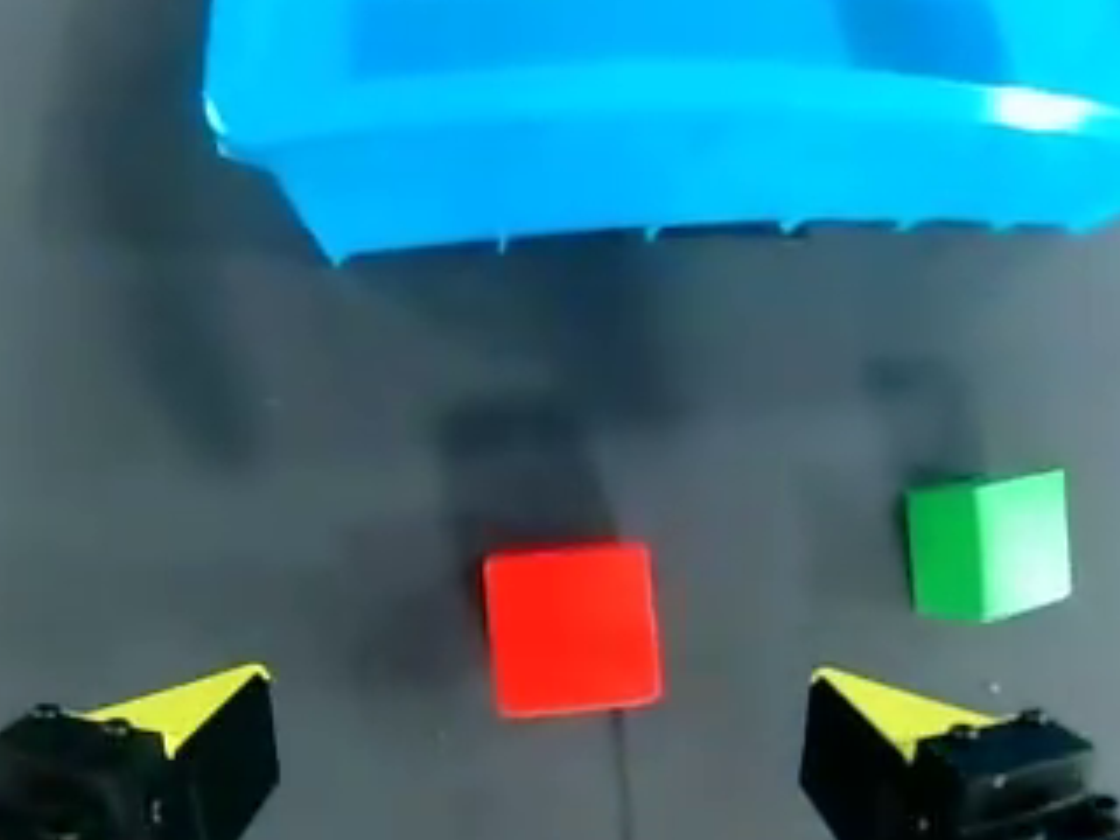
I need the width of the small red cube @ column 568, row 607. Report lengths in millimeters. Somewhere near 28 millimeters.
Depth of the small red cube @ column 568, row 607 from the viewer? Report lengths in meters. 0.125 meters, roughly.
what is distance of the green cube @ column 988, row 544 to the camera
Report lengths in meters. 0.132 meters from the camera.
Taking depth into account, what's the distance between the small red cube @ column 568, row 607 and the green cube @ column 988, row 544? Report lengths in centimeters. ~8.9 centimeters
